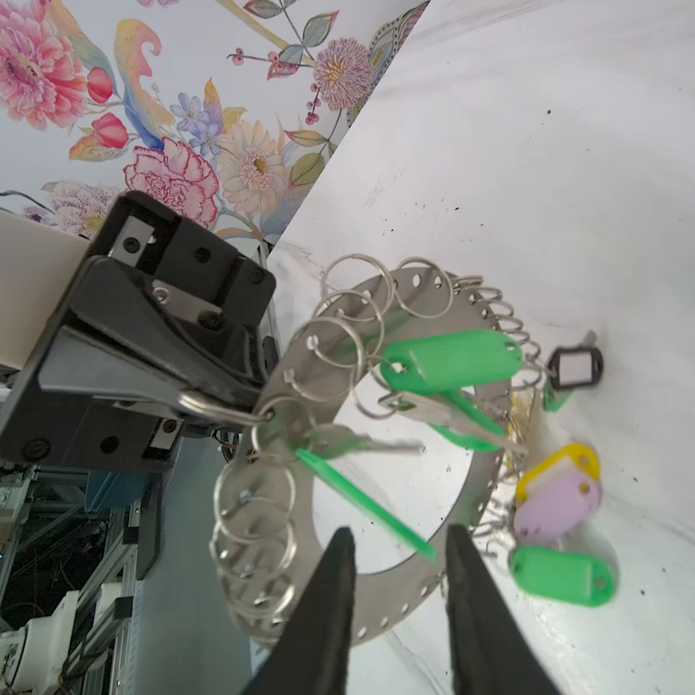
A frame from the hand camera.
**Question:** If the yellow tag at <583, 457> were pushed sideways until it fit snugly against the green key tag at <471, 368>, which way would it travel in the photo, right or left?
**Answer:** left

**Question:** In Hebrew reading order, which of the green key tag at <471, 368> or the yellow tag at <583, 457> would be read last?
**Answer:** the green key tag

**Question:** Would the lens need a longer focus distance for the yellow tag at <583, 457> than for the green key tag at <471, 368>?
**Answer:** yes

